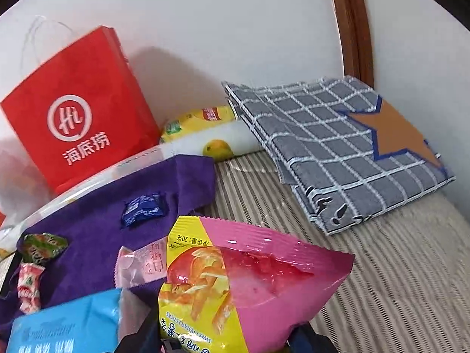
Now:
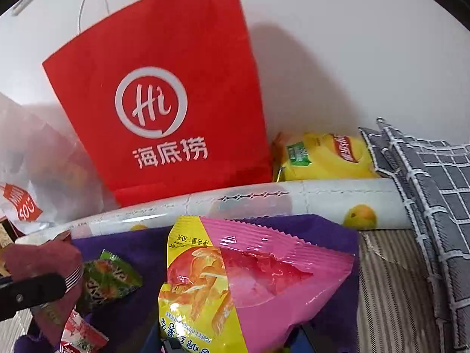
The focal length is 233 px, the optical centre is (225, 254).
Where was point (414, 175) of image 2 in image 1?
[243, 104]
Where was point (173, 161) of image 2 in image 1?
[89, 153]
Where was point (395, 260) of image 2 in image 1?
[253, 169]
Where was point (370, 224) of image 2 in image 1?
[227, 152]
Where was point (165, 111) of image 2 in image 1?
[78, 121]
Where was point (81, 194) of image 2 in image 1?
[33, 197]
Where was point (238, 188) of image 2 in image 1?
[130, 157]
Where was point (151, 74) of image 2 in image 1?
[67, 99]
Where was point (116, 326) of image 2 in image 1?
[60, 267]
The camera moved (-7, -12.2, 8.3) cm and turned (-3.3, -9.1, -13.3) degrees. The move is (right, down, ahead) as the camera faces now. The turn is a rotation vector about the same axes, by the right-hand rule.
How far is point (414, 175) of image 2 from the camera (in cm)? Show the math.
In image 1: (243, 104)
Lens distortion: too large to triangulate
Depth ≈ 15.6 cm
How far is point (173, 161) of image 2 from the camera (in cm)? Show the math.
In image 1: (89, 153)
Lens distortion: too large to triangulate
Depth ≈ 25.0 cm
